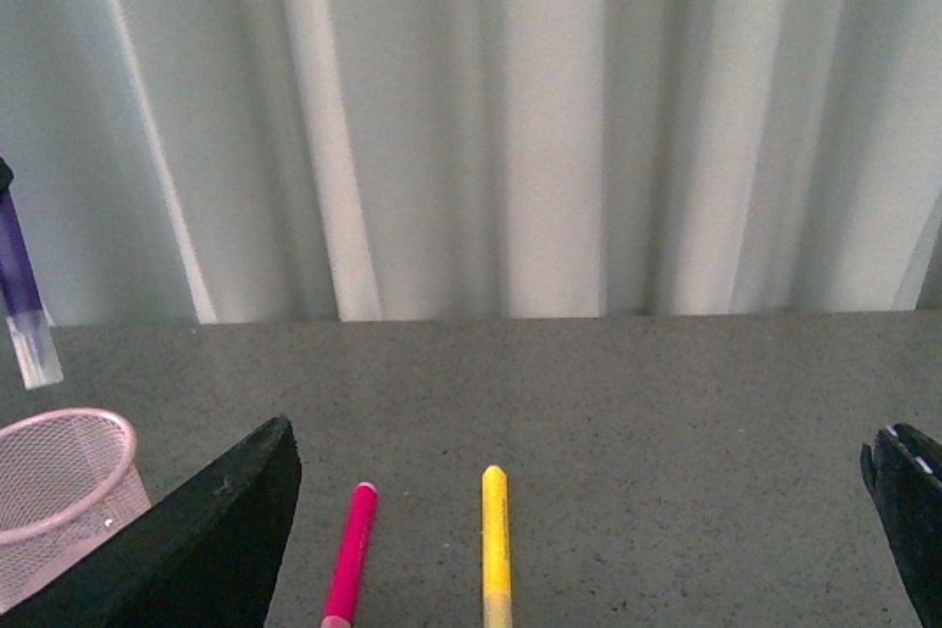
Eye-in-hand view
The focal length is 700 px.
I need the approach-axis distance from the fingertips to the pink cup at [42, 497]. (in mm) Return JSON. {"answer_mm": 186}
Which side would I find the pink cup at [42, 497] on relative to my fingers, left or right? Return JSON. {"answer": "left"}
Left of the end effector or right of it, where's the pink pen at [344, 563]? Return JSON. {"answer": "left"}
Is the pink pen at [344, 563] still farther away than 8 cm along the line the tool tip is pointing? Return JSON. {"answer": true}
